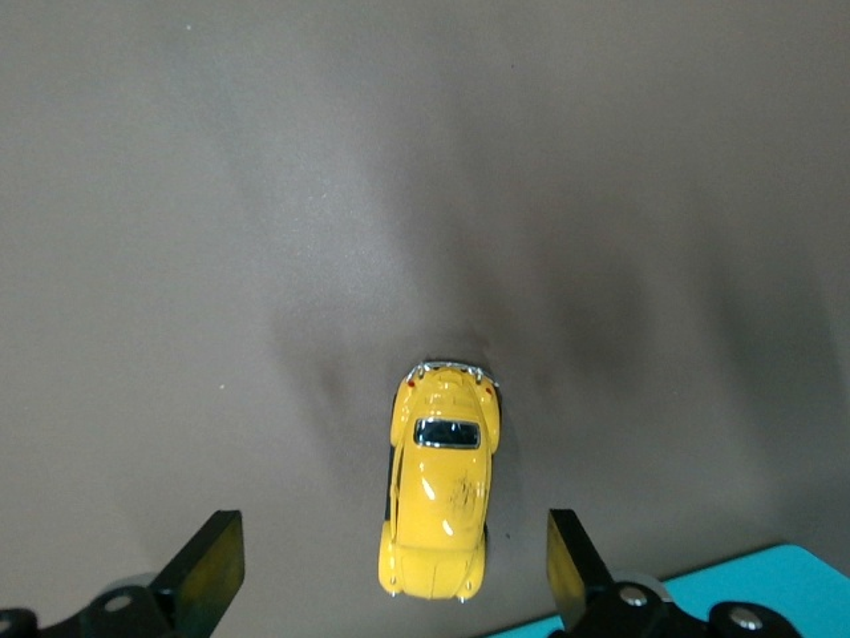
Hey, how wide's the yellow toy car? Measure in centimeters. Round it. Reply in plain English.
Probably around 4 cm.

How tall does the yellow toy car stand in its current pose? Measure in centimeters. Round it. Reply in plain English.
It stands 4 cm high.

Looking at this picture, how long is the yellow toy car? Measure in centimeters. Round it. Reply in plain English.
around 10 cm

